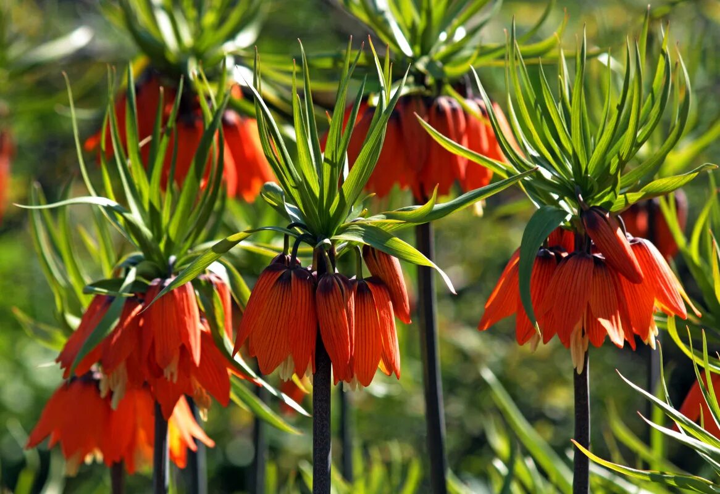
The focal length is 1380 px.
line length the flower cluster at pixel column 590, row 289 to the narrow green leaf at pixel column 212, row 258 (metres): 0.19
camera-to-narrow green leaf at pixel column 212, row 258 distance (metres): 0.66
the orange bell-shaped flower at pixel column 281, row 319 distance to camera (metres): 0.66
distance camera to the crown of leaves atop flower at pixel column 334, row 181 (metres): 0.65
the flower cluster at pixel column 590, row 289 camera distance (metres): 0.68
the veined petal at pixel column 337, row 321 z-depth (metres): 0.65
less depth (the spot at pixel column 104, row 402 vs the spot at pixel column 309, row 331): spot at pixel column 309, row 331
depth to the spot at pixel column 231, row 287 (metres): 0.76
